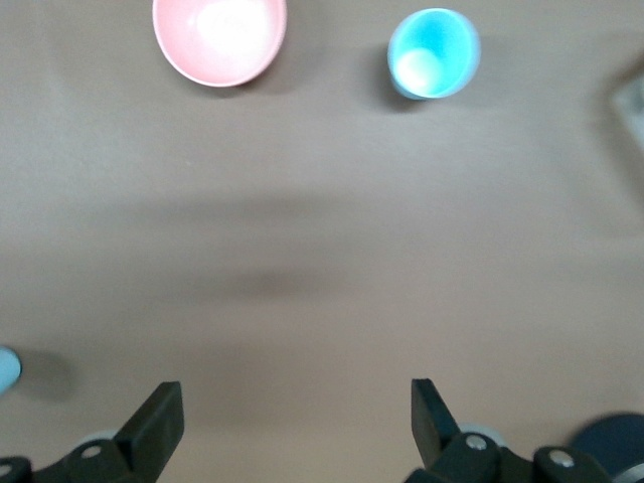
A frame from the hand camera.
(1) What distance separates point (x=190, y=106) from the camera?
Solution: The scene depth at point (x=190, y=106) is 45.9 centimetres.
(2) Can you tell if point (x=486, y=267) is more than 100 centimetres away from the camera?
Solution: No.
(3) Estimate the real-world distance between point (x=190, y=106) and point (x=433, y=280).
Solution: Measured in 3D, the distance from point (x=190, y=106) to point (x=433, y=280) is 35.9 centimetres.
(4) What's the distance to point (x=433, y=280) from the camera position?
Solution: The range from the camera to point (x=433, y=280) is 47.9 centimetres.
